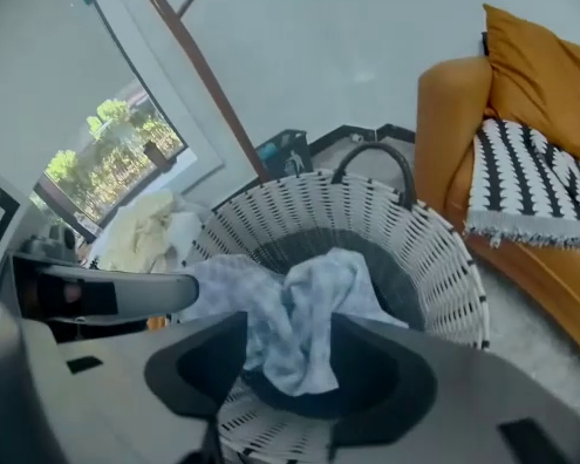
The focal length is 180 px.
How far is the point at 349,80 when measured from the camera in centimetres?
81.5

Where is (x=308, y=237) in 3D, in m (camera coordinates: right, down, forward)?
(0.043, 0.012, 0.399)

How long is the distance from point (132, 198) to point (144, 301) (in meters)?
1.234

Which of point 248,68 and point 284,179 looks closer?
point 284,179

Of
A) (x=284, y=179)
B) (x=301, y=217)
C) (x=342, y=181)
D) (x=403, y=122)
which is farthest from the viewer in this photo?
(x=403, y=122)

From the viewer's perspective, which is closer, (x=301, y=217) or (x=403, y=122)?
(x=301, y=217)

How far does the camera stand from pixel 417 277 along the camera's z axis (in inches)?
8.85

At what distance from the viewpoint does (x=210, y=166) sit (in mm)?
820

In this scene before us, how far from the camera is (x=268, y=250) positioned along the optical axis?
0.432 metres

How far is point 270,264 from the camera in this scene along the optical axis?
452 mm

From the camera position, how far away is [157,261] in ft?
1.417

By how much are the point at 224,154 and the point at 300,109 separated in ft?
1.618

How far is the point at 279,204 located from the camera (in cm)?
35.0

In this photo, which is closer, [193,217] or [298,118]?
[193,217]

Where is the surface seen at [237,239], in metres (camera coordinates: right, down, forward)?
(-0.119, 0.017, 0.388)

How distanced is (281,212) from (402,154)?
89.6 centimetres

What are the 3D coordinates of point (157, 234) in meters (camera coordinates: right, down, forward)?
(-0.406, 0.011, 0.468)

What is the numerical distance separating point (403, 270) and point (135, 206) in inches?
30.48

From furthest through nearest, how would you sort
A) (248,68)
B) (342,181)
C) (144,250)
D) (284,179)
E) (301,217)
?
(248,68), (144,250), (301,217), (284,179), (342,181)

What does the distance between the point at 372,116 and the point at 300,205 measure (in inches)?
38.78

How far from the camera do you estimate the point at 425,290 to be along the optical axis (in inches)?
8.28

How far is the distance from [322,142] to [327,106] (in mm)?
230

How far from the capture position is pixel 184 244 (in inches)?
18.22
